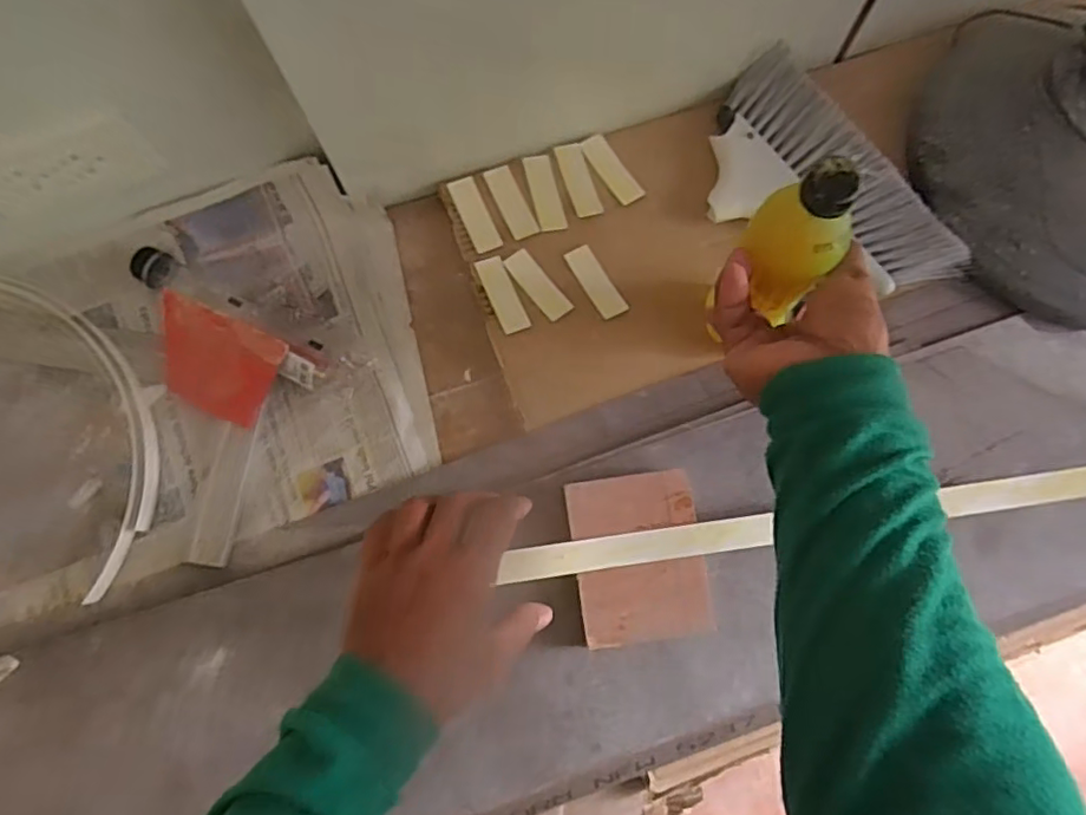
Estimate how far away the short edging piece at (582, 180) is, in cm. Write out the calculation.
Edges: (564, 144), (591, 216)
Real span ≈ 6.6 cm
Span in pixels = √((591 − 564)² + (216 − 144)²) = 77 px
Focal length ≈ 680 px
Depth = focal length × real span ÷ span in pixels = 680 × 6.6 ÷ 77 = 58.3 cm
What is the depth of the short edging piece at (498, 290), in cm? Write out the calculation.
Edges: (485, 259), (518, 332)
Real span ≈ 6.7 cm
Span in pixels = √((518 − 485)² + (332 − 259)²) = 80 px
Depth = focal length × real span ÷ span in pixels = 680 × 6.7 ÷ 80 = 57.0 cm
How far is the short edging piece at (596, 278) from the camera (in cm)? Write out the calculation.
Edges: (573, 249), (618, 315)
Real span ≈ 6.7 cm
Span in pixels = √((618 − 573)² + (315 − 249)²) = 80 px
Depth = focal length × real span ÷ span in pixels = 680 × 6.7 ÷ 80 = 57.0 cm
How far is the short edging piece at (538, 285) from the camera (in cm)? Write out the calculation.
Edges: (511, 255), (564, 316)
Real span ≈ 6.8 cm
Span in pixels = √((564 − 511)² + (316 − 255)²) = 81 px
Depth = focal length × real span ÷ span in pixels = 680 × 6.8 ÷ 81 = 57.1 cm
